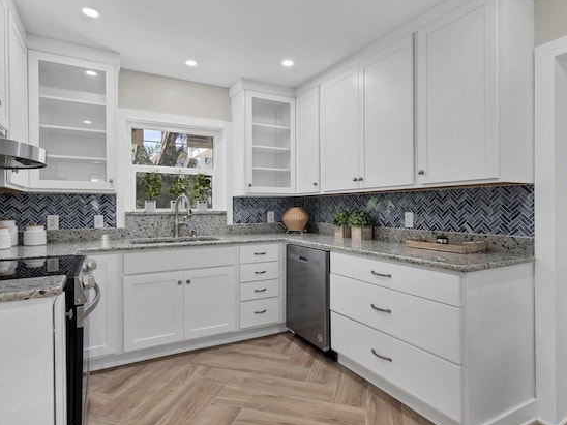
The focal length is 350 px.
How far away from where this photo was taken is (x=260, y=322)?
308cm

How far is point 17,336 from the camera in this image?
3.64 ft

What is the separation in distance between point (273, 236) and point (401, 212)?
3.97 ft

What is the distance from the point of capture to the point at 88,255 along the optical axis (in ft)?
7.87

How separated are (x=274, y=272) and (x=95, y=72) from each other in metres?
2.23

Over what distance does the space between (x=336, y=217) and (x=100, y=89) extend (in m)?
2.26

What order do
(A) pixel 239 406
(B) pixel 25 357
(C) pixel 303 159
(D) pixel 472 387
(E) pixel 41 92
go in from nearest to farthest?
(B) pixel 25 357
(D) pixel 472 387
(A) pixel 239 406
(E) pixel 41 92
(C) pixel 303 159

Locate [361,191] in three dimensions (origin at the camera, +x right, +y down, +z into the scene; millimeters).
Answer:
(633, -168, 2821)

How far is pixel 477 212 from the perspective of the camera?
2319 millimetres

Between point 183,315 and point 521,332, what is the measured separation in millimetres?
2253

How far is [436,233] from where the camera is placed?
259 centimetres

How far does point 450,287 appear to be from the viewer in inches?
69.2

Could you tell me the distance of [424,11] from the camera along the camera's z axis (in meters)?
2.20

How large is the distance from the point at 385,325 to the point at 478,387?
55 centimetres

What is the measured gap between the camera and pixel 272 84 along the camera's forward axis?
345 centimetres

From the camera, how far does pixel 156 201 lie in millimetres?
3312

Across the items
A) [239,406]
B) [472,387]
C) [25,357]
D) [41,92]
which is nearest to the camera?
[25,357]

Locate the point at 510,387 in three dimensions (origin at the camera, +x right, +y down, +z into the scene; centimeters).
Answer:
(120, 92, 186)

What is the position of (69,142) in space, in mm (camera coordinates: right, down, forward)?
(-1729, -569, 2767)

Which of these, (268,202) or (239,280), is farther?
(268,202)

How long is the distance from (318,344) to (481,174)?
67.0 inches

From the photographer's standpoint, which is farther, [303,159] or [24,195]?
[303,159]
